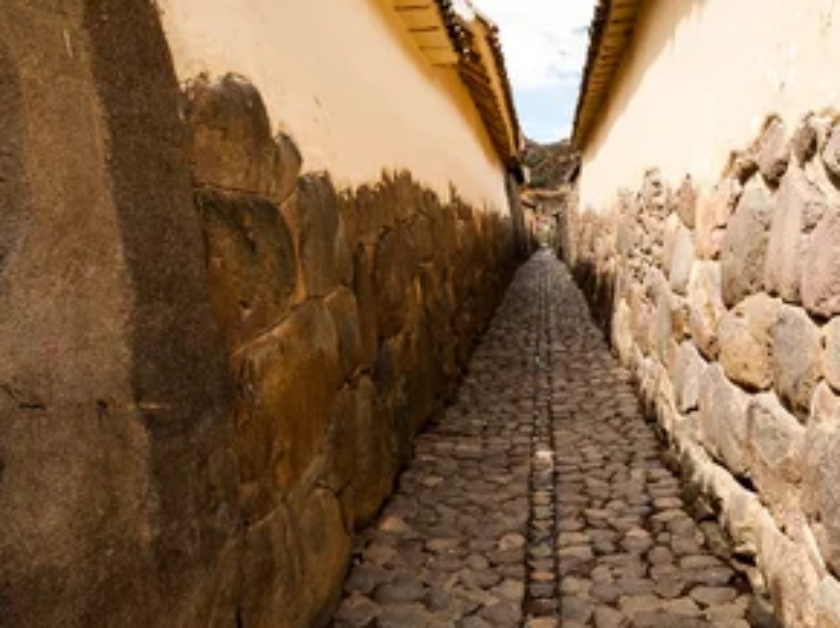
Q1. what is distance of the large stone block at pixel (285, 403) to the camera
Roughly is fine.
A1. 227cm

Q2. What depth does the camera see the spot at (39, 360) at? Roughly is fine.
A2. 140cm

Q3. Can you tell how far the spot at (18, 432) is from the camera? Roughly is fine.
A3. 136cm

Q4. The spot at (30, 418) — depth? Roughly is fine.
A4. 138cm

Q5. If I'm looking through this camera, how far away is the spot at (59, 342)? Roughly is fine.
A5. 143cm

